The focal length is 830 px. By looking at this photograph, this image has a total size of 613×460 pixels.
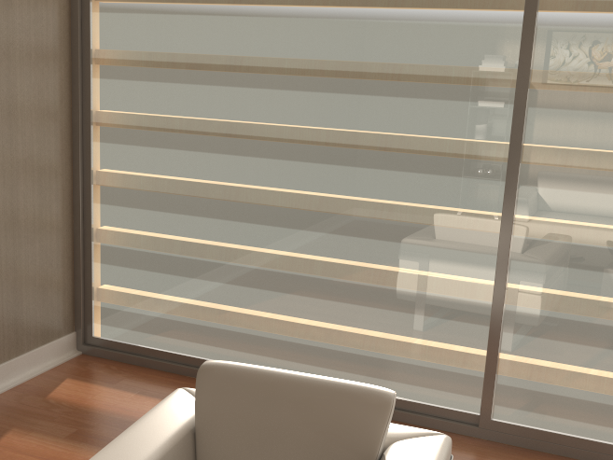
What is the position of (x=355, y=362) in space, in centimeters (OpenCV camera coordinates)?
(23, 63, 390)

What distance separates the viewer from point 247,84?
3868 millimetres

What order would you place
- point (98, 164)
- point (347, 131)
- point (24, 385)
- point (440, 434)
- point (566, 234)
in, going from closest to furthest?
1. point (440, 434)
2. point (566, 234)
3. point (347, 131)
4. point (24, 385)
5. point (98, 164)

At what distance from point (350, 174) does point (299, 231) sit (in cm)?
38

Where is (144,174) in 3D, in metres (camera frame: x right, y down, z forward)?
(-0.82, -0.28, 4.16)

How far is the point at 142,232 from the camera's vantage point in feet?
13.9

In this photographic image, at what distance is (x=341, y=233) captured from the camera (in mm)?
3819

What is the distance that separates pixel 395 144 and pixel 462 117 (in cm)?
31

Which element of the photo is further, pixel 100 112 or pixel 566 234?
pixel 100 112

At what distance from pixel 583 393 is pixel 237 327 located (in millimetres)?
1641

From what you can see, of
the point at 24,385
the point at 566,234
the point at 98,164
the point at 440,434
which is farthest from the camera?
the point at 98,164

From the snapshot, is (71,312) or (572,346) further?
(71,312)

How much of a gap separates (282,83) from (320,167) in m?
0.42

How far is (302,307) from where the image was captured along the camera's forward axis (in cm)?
395

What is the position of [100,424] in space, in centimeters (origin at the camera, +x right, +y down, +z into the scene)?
(-92, 86, 363)

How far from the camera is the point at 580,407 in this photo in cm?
352

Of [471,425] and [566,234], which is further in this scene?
[471,425]

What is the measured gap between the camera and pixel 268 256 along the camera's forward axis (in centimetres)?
398

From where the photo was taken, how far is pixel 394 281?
3761mm

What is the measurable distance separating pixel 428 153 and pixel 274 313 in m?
1.08

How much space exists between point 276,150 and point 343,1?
730 mm

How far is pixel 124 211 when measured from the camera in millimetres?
4241

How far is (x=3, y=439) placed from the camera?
135 inches
